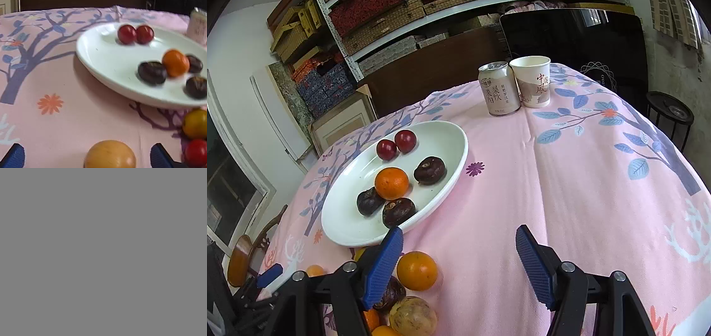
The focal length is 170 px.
<question>What is the distance between the camera and the yellow-orange fruit seen at [110, 162]?
Options: 9.4 inches | 2.7 inches | 5.0 inches | 17.6 inches</question>
<answer>5.0 inches</answer>
<question>i need the depth for the spot at [133, 12]
Options: 21.2 inches | 39.9 inches</question>
<answer>21.2 inches</answer>
<question>Which is more close to camera, the spot at [80, 48] or the spot at [95, 120]?
Options: the spot at [80, 48] | the spot at [95, 120]</question>
<answer>the spot at [95, 120]</answer>
<question>How much distance separates the camera from the spot at [9, 124]?
Options: 1.6 inches | 0.8 inches | 3.3 inches | 6.9 inches</question>
<answer>6.9 inches</answer>
<question>Distance of the white oval plate seen at [112, 64] from the lens?
Options: 10.9 inches | 19.3 inches</question>
<answer>10.9 inches</answer>
<question>Between the white oval plate seen at [112, 64] and the yellow-orange fruit seen at [110, 162], what's the distance?
Options: 7.0 inches | 1.7 inches | 4.3 inches | 2.7 inches</question>
<answer>7.0 inches</answer>
